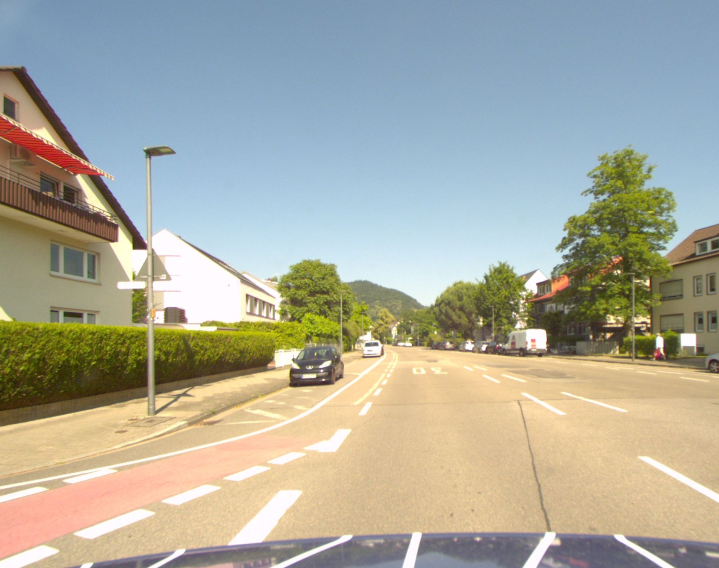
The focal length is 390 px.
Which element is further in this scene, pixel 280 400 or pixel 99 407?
pixel 280 400

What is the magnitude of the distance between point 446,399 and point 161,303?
30.3m

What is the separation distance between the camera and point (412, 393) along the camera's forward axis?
1197 centimetres

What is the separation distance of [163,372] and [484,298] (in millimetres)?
44369

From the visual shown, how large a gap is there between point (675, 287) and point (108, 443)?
3779 centimetres

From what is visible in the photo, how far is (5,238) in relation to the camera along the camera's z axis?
1681cm

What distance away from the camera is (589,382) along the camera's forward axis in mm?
13272

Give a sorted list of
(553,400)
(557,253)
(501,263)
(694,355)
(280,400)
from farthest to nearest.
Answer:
1. (501,263)
2. (557,253)
3. (694,355)
4. (280,400)
5. (553,400)

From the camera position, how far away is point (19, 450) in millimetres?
7008

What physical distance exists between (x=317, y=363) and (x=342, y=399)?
3.47 metres

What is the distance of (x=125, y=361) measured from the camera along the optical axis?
10.6 m

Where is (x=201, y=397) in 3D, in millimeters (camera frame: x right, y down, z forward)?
(-4652, 3492, 12449)

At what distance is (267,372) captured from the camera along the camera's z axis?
20855mm

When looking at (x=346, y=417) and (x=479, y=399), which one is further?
(x=479, y=399)

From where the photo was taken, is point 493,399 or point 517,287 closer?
point 493,399

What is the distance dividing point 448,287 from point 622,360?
47055 mm

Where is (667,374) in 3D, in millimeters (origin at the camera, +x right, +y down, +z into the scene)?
(14005, 4016, 15623)

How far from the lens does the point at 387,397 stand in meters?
11.3

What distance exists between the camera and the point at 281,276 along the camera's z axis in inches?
1912

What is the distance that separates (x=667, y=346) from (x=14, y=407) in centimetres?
3009

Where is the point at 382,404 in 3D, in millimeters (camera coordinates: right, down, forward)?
(681, 3196, 10206)

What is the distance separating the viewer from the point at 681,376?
14.8 meters

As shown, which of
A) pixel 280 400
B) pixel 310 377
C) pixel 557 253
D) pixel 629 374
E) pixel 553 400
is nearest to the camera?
pixel 553 400
